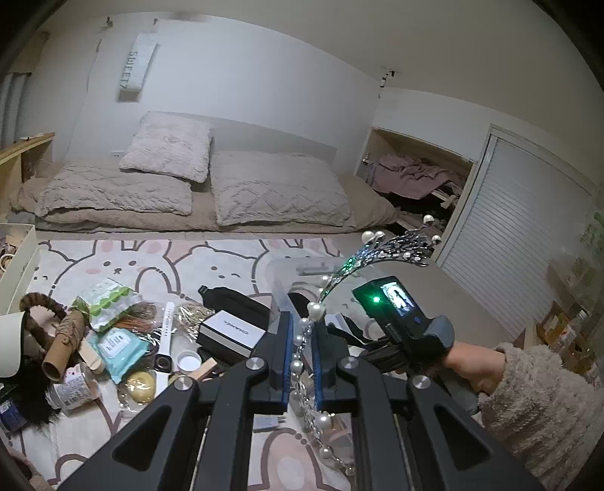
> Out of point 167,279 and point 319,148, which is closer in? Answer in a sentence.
In the depth comparison of point 167,279 and point 319,148, the closer one is point 167,279.
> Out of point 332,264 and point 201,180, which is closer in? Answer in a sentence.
In the depth comparison of point 332,264 and point 201,180, the closer one is point 332,264.
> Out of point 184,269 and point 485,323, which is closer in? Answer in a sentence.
In the depth comparison of point 184,269 and point 485,323, the closer one is point 184,269.
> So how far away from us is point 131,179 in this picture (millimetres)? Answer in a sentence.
From the look of it, point 131,179 is 677 millimeters from the camera.
